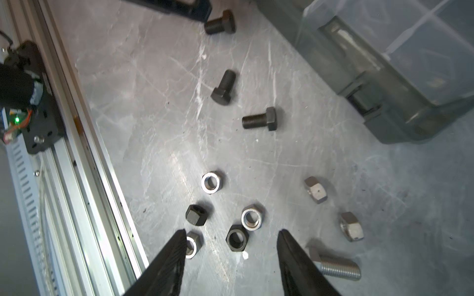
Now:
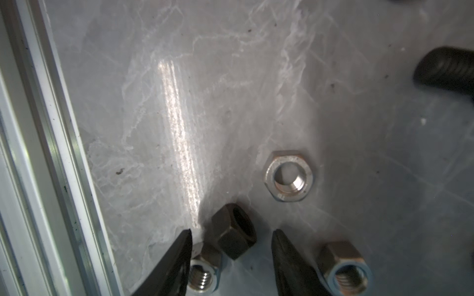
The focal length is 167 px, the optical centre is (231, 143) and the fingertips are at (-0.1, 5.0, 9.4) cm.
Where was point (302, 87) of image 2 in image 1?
[208, 145]
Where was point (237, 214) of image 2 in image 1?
[197, 207]
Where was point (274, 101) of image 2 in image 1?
[200, 154]
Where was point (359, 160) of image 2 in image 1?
[241, 164]
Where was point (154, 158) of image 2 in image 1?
[158, 197]
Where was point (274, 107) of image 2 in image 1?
[201, 156]
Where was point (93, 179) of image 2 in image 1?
[133, 219]
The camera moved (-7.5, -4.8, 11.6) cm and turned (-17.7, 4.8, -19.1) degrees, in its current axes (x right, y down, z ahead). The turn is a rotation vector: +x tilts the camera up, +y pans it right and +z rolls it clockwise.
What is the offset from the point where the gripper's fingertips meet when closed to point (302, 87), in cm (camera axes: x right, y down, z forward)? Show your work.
Match in image 1: (208, 145)
Lens distortion: small
With the camera's turn undone = (208, 145) rotated by (17.7, -4.8, 19.1) degrees = (202, 82)
Parallax in x = 202 - 302 = -100 px
Pixels from centre = 202 - 231 = -29 px
Depth = (focal length * move right - pixels from centre * move ahead) / parallax = (167 * (-7.5) - (-29) * 11.6) / (-100) = (-1252.5 - (-336.4)) / (-100) = -916.1 / (-100) = 9.2 cm
Right of the camera ≈ 3.9 cm
Down from the camera ≈ -2.9 cm
Offset = (right, down, depth) - fingertips = (3.9, -2.9, 9.2) - (-0.1, 5.0, 9.4) = (4.0, -7.9, -0.2) cm
Would closing now pinch that exact spot? no
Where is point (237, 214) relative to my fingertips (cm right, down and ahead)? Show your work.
Match in image 1: (197, 207)
Lens distortion: small
With the camera's turn undone = (197, 207) rotated by (17.7, -4.8, 19.1) degrees = (174, 138)
Parallax in y = 138 - 214 = -76 px
Pixels from centre = 138 - 143 = -5 px
Depth = (focal length * move down - pixels from centre * move ahead) / parallax = (167 * (-4.8) - (-5) * 11.6) / (-76) = (-801.6 - (-58)) / (-76) = -743.6 / (-76) = 9.8 cm
Right of the camera ≈ 0.4 cm
Down from the camera ≈ 3.9 cm
Offset = (right, down, depth) - fingertips = (0.4, 3.9, 9.8) - (-0.1, 5.0, 9.4) = (0.5, -1.1, 0.4) cm
Would closing now pinch that exact spot? maybe
